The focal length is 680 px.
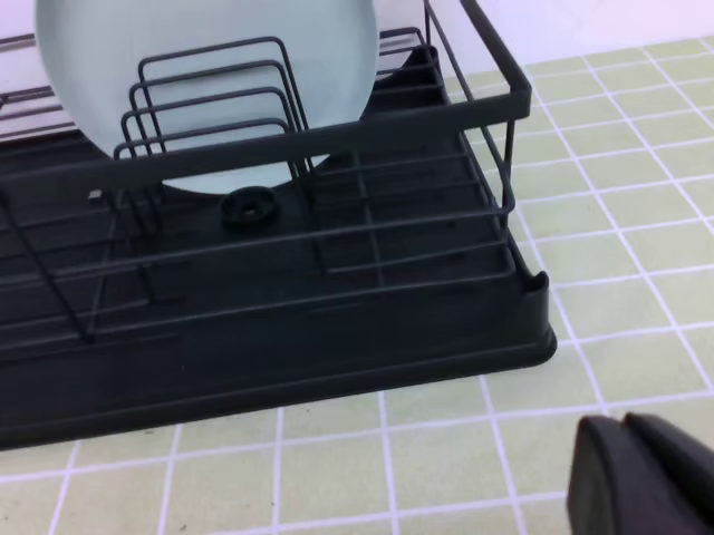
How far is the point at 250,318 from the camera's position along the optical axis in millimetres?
358

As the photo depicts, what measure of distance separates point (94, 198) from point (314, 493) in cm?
27.5

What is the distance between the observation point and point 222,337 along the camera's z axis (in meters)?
0.35

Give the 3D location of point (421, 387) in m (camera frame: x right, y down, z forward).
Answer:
(0.036, 0.047, 0.317)

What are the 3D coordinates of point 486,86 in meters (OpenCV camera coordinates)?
(0.112, -0.159, 0.539)

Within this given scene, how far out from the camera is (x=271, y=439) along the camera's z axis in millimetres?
304

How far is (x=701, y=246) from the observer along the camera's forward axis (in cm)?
37.0

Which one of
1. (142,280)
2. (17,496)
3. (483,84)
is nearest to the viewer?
(17,496)

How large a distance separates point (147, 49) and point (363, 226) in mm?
168

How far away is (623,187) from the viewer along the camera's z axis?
41.7 cm

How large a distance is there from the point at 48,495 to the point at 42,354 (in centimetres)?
8.5

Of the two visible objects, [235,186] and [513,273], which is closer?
[513,273]

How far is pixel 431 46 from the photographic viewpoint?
0.52m

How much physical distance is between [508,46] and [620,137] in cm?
14.2

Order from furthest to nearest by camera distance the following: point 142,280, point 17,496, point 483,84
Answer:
point 483,84 > point 142,280 > point 17,496

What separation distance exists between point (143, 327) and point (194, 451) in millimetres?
87

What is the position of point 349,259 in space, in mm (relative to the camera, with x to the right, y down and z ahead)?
(3, -16, 383)

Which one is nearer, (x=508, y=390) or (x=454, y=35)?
(x=508, y=390)

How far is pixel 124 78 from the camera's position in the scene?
41.1 centimetres

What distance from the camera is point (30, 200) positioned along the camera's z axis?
0.26m

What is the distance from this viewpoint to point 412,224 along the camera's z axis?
0.40 m

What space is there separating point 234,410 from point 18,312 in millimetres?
151

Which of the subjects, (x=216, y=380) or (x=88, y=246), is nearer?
(x=216, y=380)
